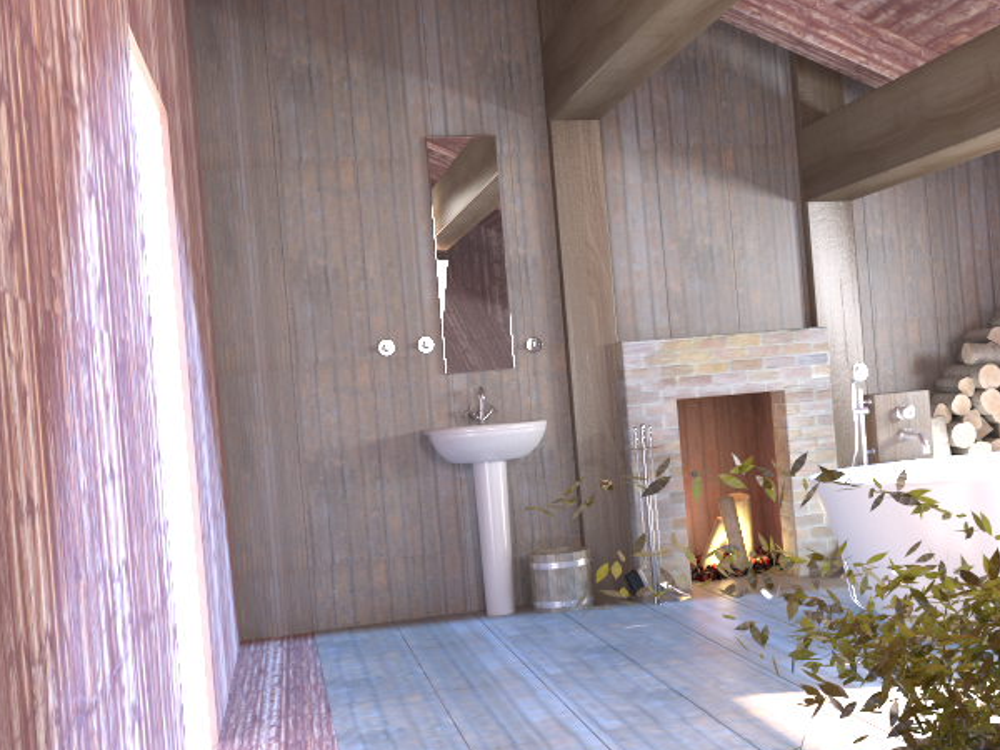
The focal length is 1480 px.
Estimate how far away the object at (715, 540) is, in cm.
828.2
